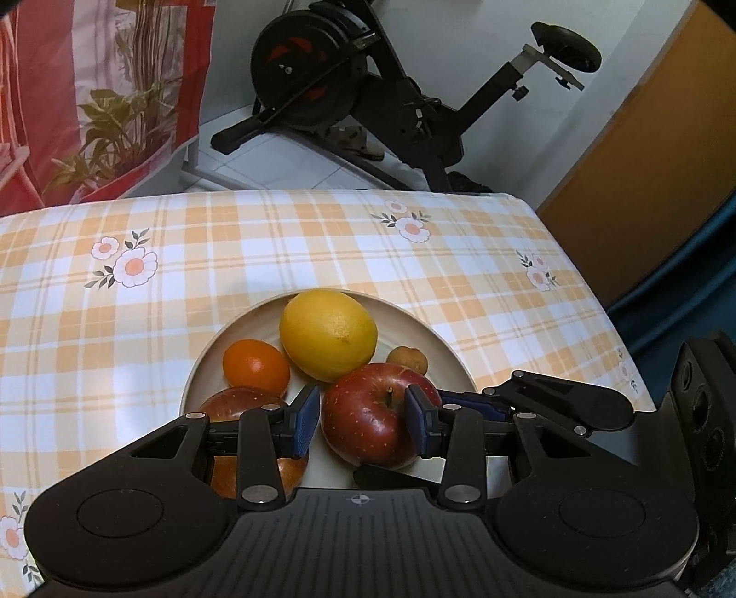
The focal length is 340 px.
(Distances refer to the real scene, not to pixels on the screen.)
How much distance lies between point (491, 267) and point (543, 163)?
3.341 feet

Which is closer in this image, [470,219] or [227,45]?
[470,219]

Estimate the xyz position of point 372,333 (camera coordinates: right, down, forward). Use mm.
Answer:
(7, 13, 208)

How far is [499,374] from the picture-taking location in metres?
0.286

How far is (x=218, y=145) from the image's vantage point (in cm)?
105.7

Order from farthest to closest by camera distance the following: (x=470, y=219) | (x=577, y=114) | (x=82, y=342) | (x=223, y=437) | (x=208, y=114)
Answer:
(x=208, y=114)
(x=577, y=114)
(x=470, y=219)
(x=82, y=342)
(x=223, y=437)

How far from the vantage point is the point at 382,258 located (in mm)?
316

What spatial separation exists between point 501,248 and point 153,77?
2.375 feet

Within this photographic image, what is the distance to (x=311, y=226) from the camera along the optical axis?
31.1 cm

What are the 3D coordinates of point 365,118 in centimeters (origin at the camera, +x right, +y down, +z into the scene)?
(1.8, -66.2, 105.4)

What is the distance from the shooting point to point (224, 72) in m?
1.010

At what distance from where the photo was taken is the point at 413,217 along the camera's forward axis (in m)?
0.368

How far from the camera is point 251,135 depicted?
1144mm

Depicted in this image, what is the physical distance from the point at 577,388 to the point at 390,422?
12.7cm

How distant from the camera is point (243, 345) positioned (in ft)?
0.639

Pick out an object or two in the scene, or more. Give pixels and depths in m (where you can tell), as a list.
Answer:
- red apple (368, 419): 0.147 m
- exercise bike (368, 92): 0.970 m
- checked tablecloth (138, 322): 0.209 m
- small brown fruit (407, 361)
- cream plate (439, 344): 0.249 m
- lemon (329, 334): 0.188 m

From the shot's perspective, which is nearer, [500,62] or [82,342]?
[82,342]

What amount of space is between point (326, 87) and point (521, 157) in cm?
76.6
